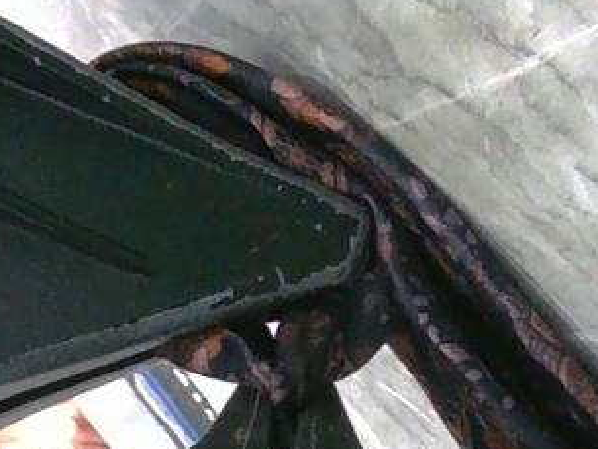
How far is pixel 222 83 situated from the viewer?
153 mm

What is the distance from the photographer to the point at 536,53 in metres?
0.100

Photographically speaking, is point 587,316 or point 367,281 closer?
point 587,316

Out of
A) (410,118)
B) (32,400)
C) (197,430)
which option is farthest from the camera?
(197,430)

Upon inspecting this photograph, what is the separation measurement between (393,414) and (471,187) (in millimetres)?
88

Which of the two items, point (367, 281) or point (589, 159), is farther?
point (367, 281)

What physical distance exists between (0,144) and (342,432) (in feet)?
0.228

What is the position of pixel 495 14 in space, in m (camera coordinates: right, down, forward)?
(0.023, -0.025, 0.102)

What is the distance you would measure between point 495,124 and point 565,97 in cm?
1.4

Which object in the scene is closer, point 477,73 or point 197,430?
point 477,73

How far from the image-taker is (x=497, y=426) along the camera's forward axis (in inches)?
5.20

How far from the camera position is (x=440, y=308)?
0.449 ft

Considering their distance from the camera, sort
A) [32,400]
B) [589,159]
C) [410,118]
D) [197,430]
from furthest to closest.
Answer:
1. [197,430]
2. [32,400]
3. [410,118]
4. [589,159]

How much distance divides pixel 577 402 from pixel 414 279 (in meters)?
0.032

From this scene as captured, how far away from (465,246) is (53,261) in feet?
0.206

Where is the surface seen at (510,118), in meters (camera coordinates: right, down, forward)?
(0.027, -0.013, 0.109)

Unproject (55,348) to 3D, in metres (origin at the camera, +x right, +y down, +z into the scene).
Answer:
(-0.036, 0.018, 0.124)

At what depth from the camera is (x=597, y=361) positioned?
12.2 cm

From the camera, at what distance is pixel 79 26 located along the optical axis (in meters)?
0.225

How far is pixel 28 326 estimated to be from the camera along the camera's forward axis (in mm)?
128

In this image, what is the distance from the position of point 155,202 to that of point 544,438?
2.78 inches

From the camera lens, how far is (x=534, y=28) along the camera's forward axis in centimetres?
9.8

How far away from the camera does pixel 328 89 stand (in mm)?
142
